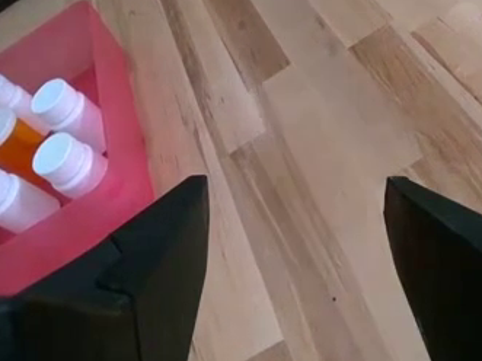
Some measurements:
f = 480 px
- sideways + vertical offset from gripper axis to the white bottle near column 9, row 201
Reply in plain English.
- Shift 204 millimeters to the left and 139 millimeters down.
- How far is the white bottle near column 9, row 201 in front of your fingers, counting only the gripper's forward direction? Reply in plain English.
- 225 millimeters.
